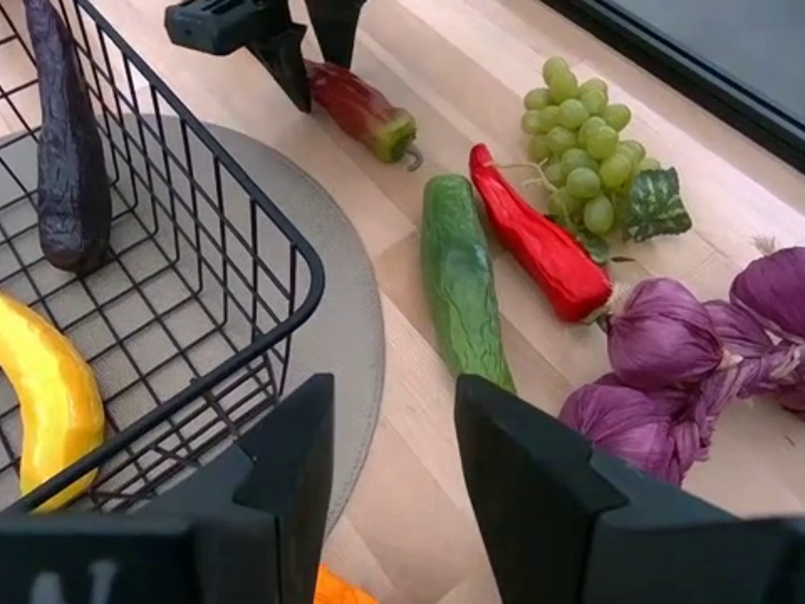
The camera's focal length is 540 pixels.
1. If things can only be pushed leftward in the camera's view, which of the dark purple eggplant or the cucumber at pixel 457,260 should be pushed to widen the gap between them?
The dark purple eggplant
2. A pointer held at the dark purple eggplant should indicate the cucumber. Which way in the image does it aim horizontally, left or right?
Right
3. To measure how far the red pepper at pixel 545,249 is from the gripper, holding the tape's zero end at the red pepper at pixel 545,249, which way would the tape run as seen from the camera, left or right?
Left
